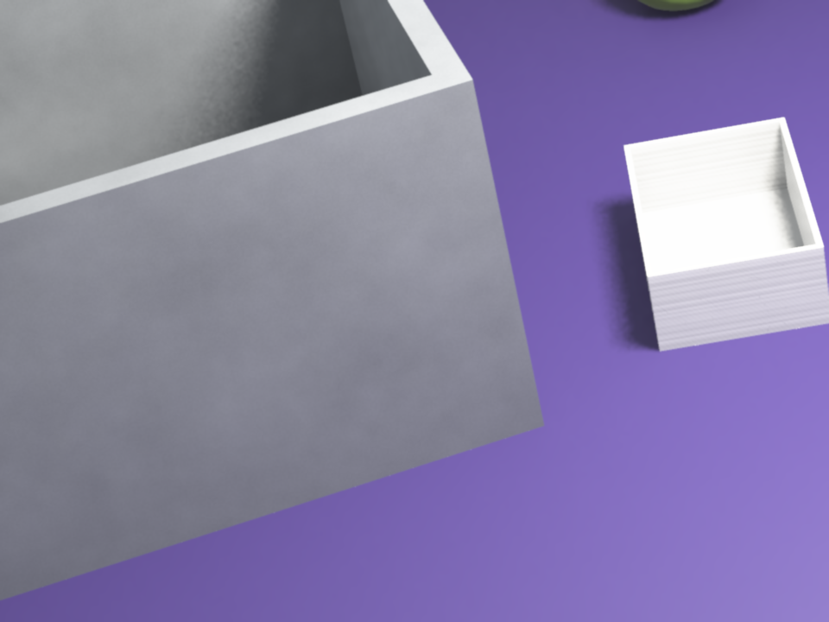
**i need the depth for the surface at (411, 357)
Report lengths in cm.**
89.5 centimetres.

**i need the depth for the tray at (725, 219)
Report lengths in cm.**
102.5 centimetres.

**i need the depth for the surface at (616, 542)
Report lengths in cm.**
86.2 centimetres.

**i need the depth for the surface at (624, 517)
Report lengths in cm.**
87.3 centimetres.

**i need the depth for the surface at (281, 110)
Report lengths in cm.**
110.2 centimetres.

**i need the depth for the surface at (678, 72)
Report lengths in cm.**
115.1 centimetres.

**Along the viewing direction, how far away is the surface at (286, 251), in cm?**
85.5 centimetres.

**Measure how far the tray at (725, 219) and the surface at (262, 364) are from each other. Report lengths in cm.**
26.1 centimetres.

